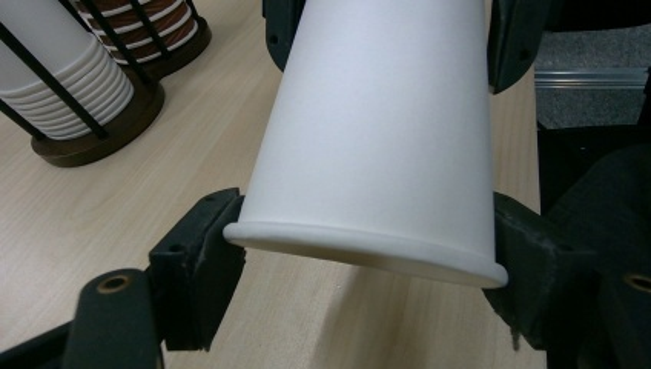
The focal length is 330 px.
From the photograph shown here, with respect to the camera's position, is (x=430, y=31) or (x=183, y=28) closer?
(x=430, y=31)

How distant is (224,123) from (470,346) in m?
0.201

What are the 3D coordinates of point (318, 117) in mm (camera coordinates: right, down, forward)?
(-1, -13, 64)

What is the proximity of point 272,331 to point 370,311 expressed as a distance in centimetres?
4.3

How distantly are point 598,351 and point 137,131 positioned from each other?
0.280 metres

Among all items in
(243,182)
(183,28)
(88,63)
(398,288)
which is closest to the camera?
(398,288)

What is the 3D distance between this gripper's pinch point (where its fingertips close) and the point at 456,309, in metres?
0.062

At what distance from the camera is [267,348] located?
13.7cm

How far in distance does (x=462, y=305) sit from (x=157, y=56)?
31.1cm

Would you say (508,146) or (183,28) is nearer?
(508,146)

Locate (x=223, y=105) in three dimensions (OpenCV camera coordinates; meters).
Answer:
(-0.078, -0.061, 0.255)

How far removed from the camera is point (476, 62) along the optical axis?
0.071 meters

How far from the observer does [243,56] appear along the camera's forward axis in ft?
0.966

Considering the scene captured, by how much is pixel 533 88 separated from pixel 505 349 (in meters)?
0.151

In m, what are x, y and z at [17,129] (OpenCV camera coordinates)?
(-0.284, -0.051, 0.305)

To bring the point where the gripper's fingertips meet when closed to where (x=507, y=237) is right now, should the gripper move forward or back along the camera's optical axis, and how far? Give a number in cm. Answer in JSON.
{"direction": "back", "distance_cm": 3.8}

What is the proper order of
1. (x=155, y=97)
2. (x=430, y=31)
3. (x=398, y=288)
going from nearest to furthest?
1. (x=430, y=31)
2. (x=398, y=288)
3. (x=155, y=97)

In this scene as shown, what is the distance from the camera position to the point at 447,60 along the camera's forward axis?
67mm

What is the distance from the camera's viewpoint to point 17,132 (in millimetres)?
301

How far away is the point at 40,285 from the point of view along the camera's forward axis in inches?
7.27

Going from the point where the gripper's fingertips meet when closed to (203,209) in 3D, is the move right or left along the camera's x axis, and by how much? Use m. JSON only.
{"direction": "left", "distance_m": 0.039}

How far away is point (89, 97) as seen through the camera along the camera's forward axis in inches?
9.30

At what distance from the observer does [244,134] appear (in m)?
0.227

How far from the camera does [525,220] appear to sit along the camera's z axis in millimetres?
74

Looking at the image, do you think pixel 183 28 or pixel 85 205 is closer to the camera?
pixel 85 205

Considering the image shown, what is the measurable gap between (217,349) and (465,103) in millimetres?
137

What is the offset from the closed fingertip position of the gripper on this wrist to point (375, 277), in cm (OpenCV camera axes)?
(1.2, 3.3, 3.3)
